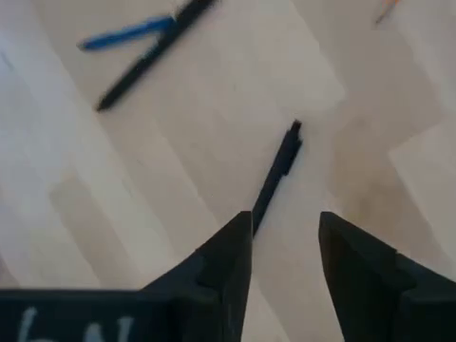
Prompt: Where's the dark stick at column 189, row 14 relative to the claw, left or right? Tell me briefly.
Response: Confirmed: left.

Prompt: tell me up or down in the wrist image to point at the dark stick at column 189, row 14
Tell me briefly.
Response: Move the hand up.

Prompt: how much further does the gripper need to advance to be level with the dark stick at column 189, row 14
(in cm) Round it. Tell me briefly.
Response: About 16 centimetres.

